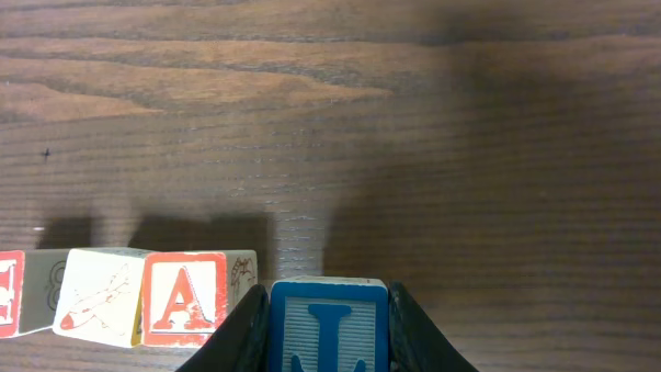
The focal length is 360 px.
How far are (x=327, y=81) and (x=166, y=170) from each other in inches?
3.17

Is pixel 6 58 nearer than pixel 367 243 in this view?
No

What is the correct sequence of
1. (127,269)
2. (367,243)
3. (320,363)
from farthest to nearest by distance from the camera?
(367,243)
(127,269)
(320,363)

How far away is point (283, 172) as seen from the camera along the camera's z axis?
0.147 meters

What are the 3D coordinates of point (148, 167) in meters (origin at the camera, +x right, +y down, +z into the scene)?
(-0.081, -0.008, 0.156)

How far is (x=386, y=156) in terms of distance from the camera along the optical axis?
0.142 meters

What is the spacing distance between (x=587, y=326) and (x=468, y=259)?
4.4 cm

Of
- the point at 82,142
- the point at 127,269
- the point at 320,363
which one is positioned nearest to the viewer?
the point at 320,363

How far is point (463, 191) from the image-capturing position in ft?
0.447

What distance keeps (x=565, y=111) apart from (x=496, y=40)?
0.126 feet

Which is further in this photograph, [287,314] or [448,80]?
[448,80]

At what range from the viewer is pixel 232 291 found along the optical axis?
11.7 cm

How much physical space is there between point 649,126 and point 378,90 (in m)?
0.099

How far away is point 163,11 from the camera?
6.65 inches

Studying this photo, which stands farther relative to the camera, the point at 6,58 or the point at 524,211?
the point at 6,58

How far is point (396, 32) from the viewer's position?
0.150m

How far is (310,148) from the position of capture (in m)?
0.147

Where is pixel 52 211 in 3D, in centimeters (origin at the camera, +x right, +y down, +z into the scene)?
(-12.9, 1.2, 16.0)

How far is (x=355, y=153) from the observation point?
0.473 ft

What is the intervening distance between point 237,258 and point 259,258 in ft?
0.066

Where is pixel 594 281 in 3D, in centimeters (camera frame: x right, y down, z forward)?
(9.2, 3.3, 12.5)

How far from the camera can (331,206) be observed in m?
0.142
